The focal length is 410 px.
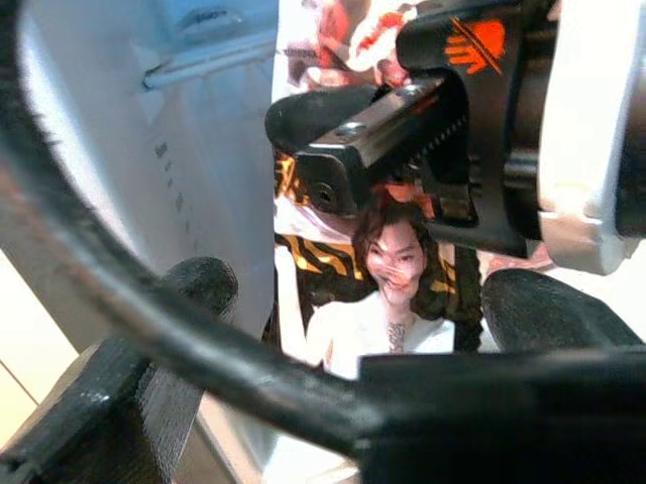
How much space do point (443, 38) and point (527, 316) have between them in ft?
0.223

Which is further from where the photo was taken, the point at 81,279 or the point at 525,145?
the point at 525,145

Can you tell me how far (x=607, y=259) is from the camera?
3.18 inches

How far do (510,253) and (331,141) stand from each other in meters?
0.052

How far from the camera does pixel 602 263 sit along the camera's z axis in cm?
8.1

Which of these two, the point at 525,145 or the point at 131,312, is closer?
the point at 131,312

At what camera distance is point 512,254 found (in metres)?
0.101

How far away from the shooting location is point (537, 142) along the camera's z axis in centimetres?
8.6

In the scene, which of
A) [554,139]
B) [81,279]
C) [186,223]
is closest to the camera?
[81,279]

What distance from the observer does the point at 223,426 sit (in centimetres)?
18.9

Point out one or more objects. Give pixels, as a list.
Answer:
- shiny food packet (380, 273)

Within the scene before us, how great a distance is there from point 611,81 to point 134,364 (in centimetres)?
9.3

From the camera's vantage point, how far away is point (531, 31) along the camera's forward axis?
0.082 meters

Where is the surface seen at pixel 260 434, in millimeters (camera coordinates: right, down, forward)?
(-34, 102, 216)

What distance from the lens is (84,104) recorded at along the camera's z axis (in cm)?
13.2

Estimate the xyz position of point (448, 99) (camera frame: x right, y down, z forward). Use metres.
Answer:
(0.031, -0.036, 0.102)

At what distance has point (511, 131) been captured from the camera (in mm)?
91
